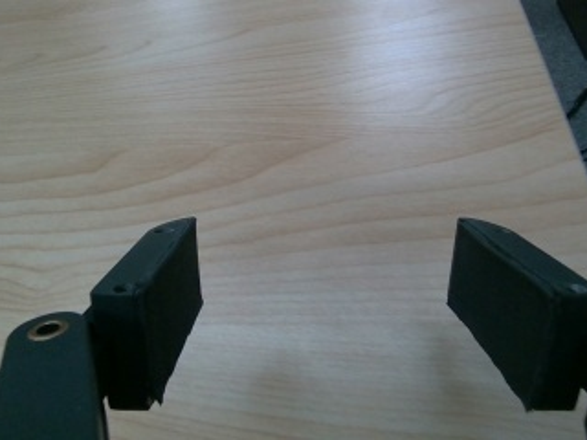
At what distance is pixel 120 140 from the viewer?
0.205 m

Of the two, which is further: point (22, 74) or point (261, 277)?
point (22, 74)

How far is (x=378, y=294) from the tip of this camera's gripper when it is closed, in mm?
35

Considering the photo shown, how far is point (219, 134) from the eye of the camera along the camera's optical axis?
193 millimetres

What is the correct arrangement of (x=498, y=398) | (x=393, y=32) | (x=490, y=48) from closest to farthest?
(x=498, y=398) < (x=490, y=48) < (x=393, y=32)

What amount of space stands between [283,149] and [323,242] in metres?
0.053

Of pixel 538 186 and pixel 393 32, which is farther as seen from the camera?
pixel 393 32

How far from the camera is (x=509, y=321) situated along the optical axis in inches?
3.15

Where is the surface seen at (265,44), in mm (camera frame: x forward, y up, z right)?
(230, 101, -16)

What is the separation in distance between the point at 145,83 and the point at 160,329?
19.3 cm

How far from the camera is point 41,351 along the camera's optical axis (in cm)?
6.0

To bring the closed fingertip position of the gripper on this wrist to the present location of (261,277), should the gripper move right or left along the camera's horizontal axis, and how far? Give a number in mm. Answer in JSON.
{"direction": "left", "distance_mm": 20}

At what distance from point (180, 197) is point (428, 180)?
105 mm

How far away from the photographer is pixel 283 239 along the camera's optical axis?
15.4 cm

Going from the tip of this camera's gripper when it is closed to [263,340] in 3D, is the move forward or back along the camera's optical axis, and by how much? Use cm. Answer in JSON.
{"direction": "forward", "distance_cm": 2.1}

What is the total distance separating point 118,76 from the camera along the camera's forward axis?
0.238m

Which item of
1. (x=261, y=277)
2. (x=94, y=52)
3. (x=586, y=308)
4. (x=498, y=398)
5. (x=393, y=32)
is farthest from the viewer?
(x=94, y=52)

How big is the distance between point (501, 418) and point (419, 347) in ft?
0.092

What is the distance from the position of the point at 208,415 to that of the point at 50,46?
275mm

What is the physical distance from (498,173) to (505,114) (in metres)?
0.033

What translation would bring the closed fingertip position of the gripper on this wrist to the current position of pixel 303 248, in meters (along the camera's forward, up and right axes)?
(0.038, -0.002, -0.005)

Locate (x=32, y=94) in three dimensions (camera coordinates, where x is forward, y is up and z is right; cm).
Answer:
(24.4, 7.8, -16.2)

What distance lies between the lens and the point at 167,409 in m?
0.125

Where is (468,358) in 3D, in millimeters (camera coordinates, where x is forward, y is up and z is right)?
(120, -42, 53)

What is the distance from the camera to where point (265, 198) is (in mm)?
166

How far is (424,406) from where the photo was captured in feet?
0.376

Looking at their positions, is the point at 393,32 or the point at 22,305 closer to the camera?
the point at 22,305
